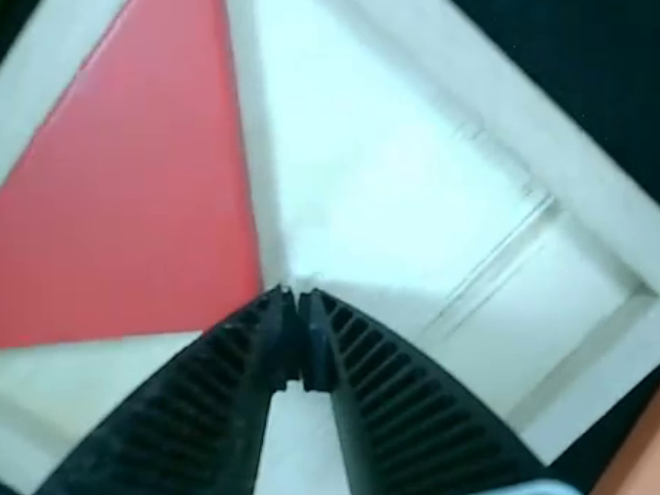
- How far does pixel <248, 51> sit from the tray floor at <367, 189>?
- I'd say 3.3 centimetres.
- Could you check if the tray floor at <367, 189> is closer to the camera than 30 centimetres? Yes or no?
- Yes.
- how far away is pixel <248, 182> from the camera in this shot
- The depth is 12.1 centimetres.
